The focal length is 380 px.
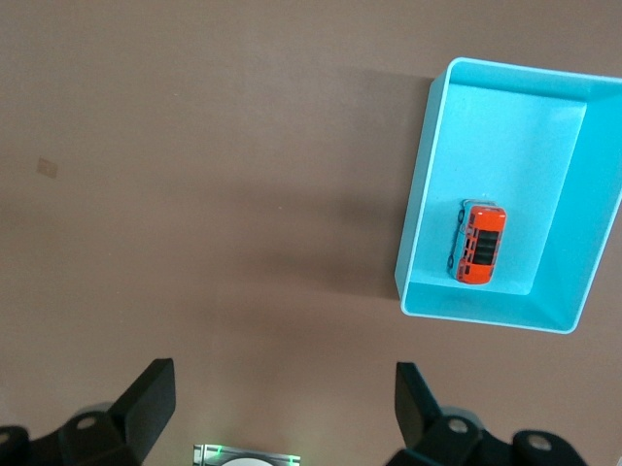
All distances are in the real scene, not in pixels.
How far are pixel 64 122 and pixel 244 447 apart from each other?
0.618m

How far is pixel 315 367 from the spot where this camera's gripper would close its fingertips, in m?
0.504

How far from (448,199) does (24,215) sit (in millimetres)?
649

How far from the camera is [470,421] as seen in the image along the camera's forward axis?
106 millimetres

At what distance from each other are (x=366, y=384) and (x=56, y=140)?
62.3 centimetres

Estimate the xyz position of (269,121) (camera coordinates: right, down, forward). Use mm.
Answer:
(-62, -161, 535)

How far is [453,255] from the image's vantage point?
22.29 inches

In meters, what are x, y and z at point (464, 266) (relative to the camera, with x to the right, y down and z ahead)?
(0.215, 0.046, 0.536)

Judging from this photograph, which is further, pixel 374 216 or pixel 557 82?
pixel 374 216

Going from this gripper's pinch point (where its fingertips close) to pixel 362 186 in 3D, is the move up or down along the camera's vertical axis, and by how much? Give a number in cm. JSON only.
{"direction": "up", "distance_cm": 13.0}

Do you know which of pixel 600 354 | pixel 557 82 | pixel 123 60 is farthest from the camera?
pixel 600 354

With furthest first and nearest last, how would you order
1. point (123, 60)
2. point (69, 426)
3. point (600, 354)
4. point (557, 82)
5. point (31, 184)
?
point (600, 354) → point (31, 184) → point (123, 60) → point (557, 82) → point (69, 426)

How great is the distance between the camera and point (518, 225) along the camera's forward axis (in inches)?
22.35

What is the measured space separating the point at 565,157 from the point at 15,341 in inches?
36.45

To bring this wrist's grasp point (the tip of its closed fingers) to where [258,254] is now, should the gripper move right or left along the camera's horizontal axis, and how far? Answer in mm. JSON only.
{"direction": "left", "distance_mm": 76}

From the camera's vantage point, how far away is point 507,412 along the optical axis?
65.7cm

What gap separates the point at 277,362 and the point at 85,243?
365 millimetres

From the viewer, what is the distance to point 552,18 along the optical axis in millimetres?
494

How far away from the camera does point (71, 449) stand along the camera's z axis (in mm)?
96

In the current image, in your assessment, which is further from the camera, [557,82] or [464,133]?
[464,133]

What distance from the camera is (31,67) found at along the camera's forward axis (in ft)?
1.708

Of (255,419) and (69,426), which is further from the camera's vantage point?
(255,419)

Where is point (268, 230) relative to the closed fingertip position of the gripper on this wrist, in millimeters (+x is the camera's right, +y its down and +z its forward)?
(-58, -66, 413)

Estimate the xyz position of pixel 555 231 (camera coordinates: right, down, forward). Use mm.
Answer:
(357, -4, 550)

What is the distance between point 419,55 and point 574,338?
0.518 metres

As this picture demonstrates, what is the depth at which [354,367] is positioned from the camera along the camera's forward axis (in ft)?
2.093

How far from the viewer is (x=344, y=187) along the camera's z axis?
0.558 meters
